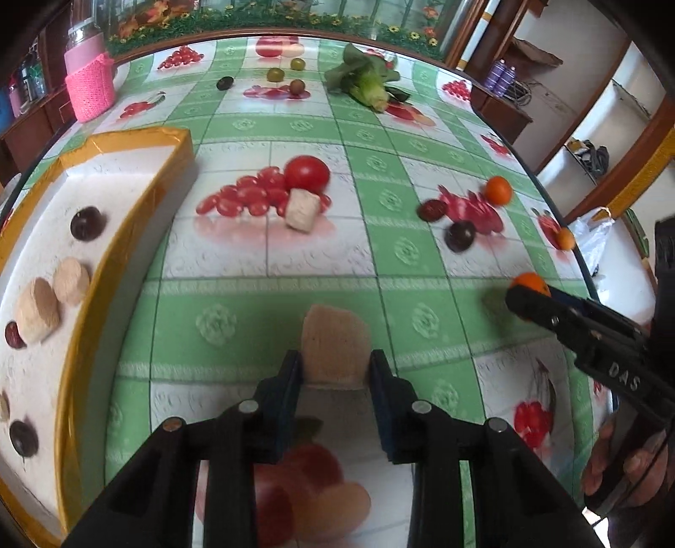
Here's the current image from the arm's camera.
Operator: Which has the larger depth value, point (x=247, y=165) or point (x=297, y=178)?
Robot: point (x=247, y=165)
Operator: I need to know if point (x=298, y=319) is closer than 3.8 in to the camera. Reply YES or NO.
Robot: NO
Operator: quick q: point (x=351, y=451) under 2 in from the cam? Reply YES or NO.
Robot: NO
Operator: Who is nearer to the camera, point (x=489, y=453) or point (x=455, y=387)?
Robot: point (x=489, y=453)
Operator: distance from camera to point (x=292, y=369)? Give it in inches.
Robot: 3.8
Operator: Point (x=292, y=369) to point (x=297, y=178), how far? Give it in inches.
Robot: 4.8
